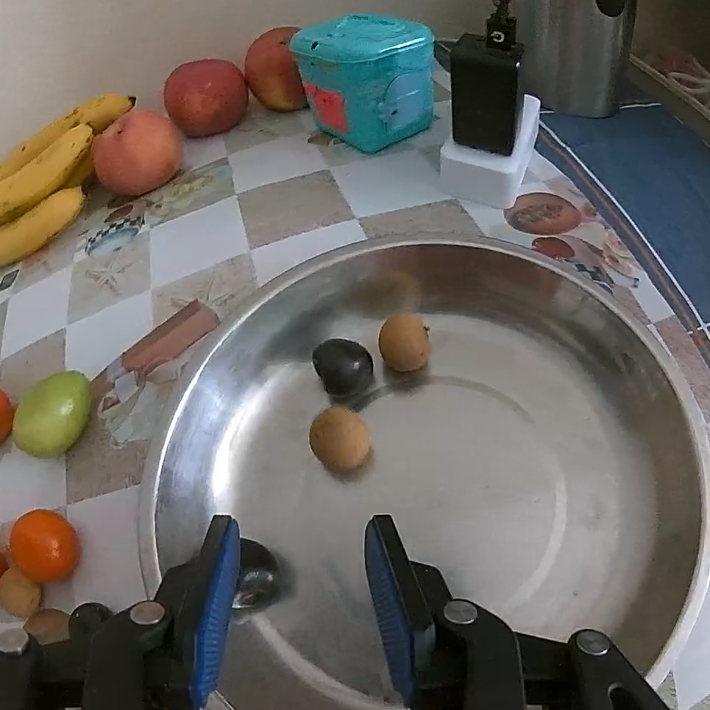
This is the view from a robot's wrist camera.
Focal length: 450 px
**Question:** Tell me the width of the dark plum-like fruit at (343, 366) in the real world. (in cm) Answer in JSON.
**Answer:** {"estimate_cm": 2.6}

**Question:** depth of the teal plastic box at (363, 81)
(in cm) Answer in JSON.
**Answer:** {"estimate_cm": 22.4}

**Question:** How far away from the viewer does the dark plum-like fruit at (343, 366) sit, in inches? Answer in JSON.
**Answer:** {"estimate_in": 7.7}

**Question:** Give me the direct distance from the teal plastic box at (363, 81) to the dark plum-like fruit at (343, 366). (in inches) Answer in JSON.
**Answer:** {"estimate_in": 7.5}

